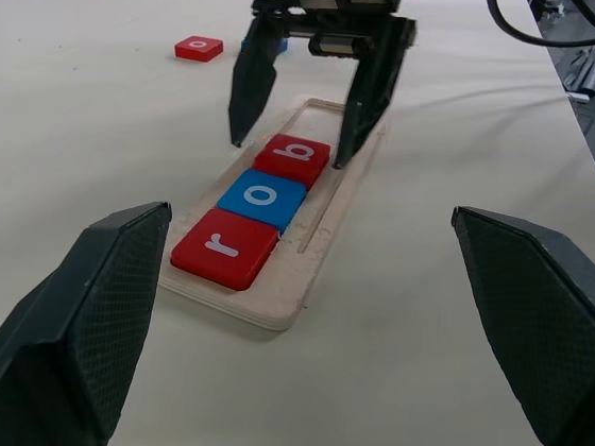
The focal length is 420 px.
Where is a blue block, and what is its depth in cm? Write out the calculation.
Location: (260, 196)
Edge pixels: (232, 185), (296, 210)
Apparent size = sqrt((296 - 232)^2 + (210 - 185)^2) = 69 px
Real size: about 3.0 cm
Depth = focal length * real size / apparent size = 420 * 3.0 / 69 = 18.3 cm
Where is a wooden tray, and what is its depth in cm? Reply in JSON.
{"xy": [270, 305], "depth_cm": 13.6}
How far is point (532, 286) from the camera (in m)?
0.071
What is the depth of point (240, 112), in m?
0.204
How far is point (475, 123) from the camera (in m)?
0.262
